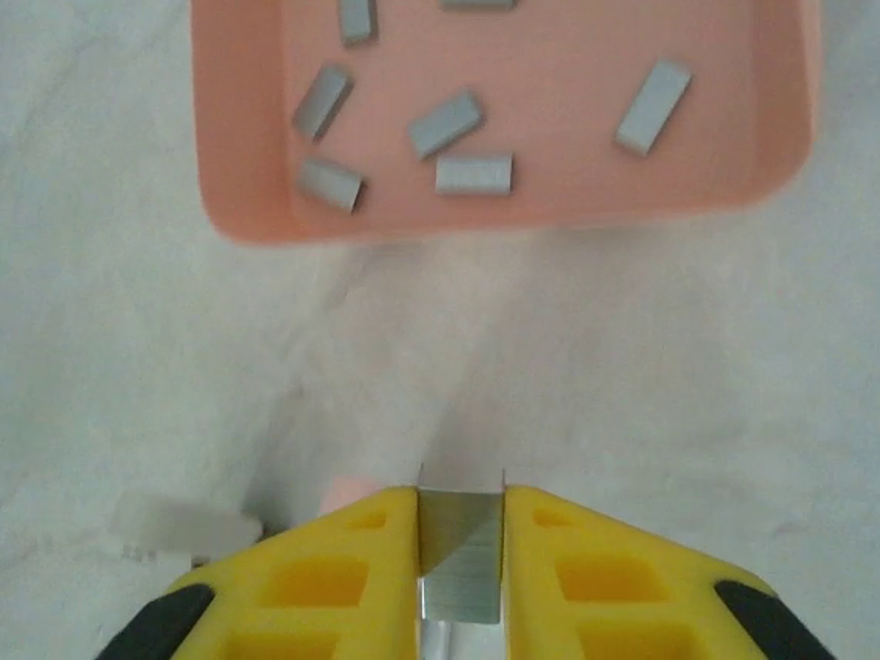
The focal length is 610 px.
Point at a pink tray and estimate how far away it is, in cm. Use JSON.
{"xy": [503, 215], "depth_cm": 21.0}
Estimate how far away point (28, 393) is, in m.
0.29
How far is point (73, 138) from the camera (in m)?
0.28
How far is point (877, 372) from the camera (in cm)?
17.6
